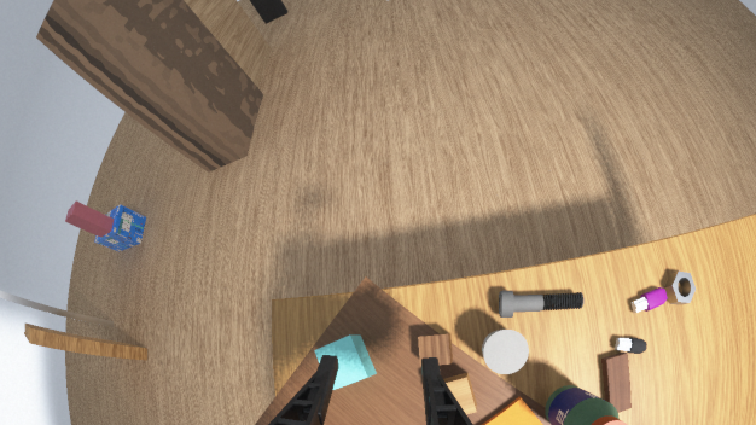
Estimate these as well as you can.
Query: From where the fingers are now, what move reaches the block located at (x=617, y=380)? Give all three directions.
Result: right: 21.1 cm, down: 8.6 cm, forward: 4.0 cm
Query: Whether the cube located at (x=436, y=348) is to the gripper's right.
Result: yes
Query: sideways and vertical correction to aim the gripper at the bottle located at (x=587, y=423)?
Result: right: 13.4 cm, down: 6.0 cm
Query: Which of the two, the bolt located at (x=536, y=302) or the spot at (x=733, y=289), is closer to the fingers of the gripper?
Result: the bolt located at (x=536, y=302)
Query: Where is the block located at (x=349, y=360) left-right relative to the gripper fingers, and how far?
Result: left: 3.8 cm
